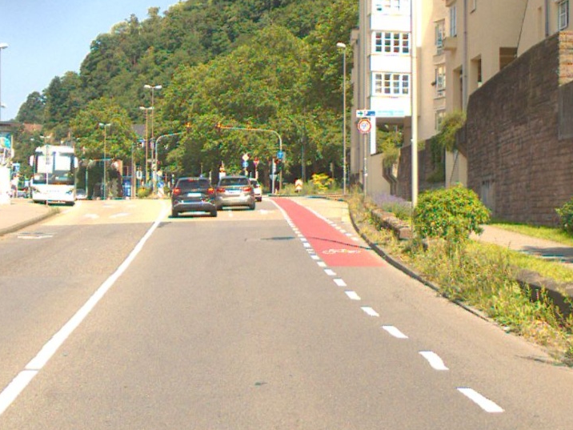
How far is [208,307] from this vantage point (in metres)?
15.9

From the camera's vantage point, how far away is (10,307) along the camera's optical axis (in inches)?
625

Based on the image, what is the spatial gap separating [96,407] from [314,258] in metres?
16.5

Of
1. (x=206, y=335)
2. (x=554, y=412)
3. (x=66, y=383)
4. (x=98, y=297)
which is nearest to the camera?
(x=554, y=412)

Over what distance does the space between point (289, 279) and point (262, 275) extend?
85 centimetres

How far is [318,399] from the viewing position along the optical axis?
9.28m

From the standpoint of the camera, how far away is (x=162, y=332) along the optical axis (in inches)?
525

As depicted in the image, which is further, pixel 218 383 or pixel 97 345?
pixel 97 345

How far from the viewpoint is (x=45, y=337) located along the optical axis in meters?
12.6

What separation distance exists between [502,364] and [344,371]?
60.6 inches

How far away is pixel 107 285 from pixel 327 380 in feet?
30.7

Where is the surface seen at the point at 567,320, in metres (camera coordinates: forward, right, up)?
(13.51, 2.90, -1.03)

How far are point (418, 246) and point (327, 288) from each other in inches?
195

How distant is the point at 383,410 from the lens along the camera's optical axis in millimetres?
8948

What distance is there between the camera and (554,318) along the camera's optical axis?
37.9ft

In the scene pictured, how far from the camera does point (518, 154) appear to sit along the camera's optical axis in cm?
3370

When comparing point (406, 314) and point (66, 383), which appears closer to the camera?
point (66, 383)

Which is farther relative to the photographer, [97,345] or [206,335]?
[206,335]

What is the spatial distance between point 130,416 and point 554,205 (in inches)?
890

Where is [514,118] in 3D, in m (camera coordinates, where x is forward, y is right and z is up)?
(34.52, 6.03, 2.44)

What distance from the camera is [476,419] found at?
28.2 ft

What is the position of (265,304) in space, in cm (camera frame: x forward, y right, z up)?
(1604, -27, -106)

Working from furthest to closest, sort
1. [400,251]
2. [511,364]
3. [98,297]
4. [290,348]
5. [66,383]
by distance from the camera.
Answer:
[400,251] > [98,297] > [290,348] > [511,364] > [66,383]
